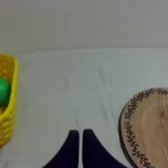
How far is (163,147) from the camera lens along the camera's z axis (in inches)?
15.61

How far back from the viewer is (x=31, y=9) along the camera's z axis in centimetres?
54.3

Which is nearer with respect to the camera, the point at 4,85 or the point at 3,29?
the point at 4,85

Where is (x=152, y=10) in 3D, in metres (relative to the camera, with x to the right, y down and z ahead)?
(0.233, -0.245, 0.601)

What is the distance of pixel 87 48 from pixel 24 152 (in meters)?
0.41

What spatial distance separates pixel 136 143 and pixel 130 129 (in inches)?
1.49

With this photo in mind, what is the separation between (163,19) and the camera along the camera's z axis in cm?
62.6

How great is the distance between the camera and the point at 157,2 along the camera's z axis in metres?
0.58

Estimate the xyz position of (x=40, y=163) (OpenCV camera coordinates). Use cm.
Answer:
(-8.5, 15.8, 36.2)

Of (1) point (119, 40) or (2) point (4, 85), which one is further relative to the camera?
(1) point (119, 40)

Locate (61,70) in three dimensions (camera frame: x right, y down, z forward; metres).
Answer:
(-0.065, -0.041, 0.576)

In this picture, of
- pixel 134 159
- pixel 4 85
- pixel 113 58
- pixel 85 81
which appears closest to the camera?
pixel 134 159

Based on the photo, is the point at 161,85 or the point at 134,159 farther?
the point at 161,85

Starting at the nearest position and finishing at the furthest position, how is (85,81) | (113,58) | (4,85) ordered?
1. (4,85)
2. (85,81)
3. (113,58)

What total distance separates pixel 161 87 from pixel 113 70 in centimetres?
15.1

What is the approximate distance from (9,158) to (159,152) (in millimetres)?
316

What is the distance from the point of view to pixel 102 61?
614mm

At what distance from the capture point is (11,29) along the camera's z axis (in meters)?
0.57

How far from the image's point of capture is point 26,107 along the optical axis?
1.527 ft

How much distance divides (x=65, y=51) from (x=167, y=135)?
0.41m

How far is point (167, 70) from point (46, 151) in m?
0.45

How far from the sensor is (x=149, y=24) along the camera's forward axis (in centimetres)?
63.3

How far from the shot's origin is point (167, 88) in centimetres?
53.2
